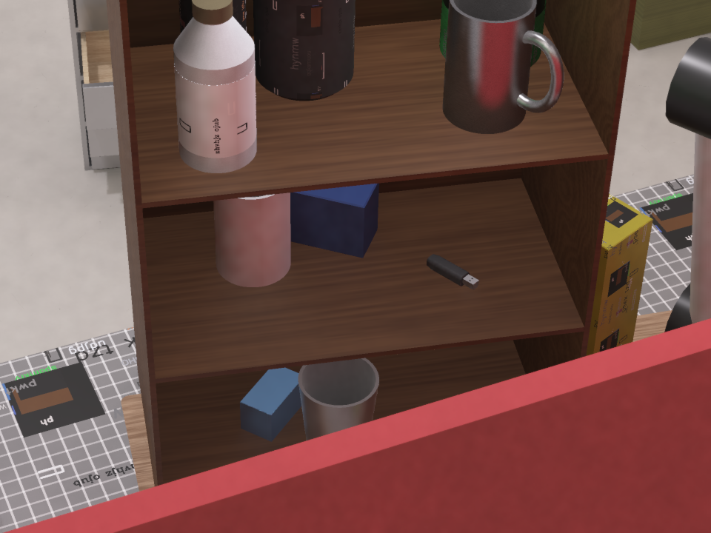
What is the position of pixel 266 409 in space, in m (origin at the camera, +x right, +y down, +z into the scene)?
(-0.083, 0.133, 1.677)

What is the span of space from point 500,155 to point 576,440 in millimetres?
497

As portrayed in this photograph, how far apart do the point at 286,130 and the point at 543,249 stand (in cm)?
30.5

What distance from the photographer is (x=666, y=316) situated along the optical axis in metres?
1.846

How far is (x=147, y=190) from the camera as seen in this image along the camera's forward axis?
4.525 feet

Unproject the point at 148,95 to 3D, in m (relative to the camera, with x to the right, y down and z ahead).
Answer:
(-0.169, -0.140, 1.473)

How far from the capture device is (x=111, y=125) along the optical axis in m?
2.826

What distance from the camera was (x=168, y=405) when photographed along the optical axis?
1729 mm

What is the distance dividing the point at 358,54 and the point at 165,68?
6.43 inches

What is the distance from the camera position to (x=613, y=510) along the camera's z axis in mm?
1013

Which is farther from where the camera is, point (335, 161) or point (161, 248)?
point (161, 248)

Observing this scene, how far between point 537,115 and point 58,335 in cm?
144.4

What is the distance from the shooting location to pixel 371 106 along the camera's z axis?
1.468m

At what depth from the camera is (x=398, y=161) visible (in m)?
1.413

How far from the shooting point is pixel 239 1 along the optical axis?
1419 mm

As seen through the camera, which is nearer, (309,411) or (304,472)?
(304,472)

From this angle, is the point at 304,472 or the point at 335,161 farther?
the point at 335,161
